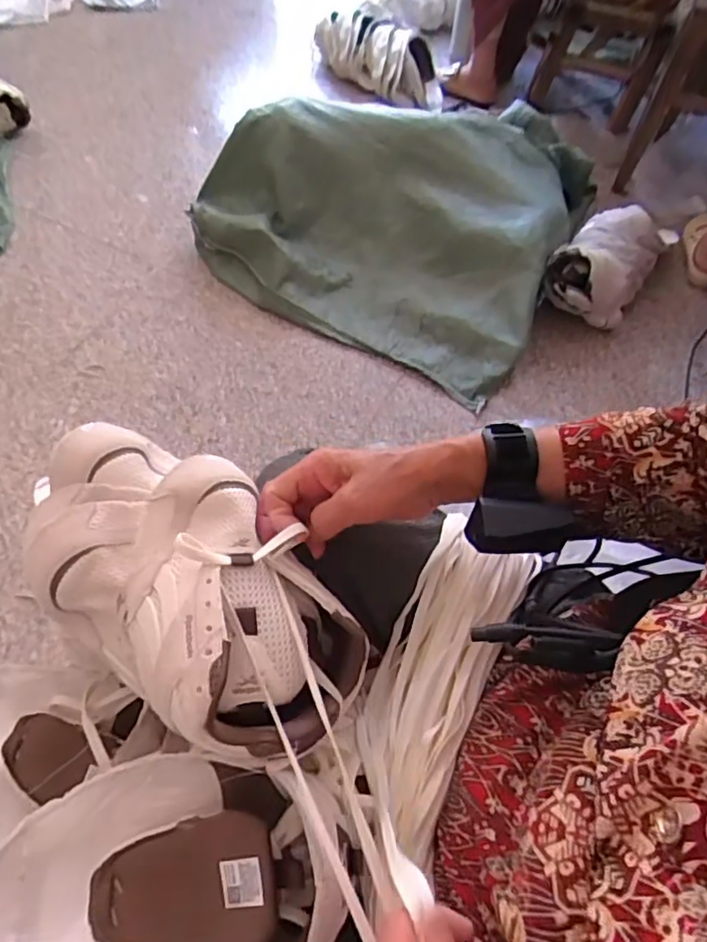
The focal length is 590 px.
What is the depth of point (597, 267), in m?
1.22
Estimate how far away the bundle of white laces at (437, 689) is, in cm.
44.5
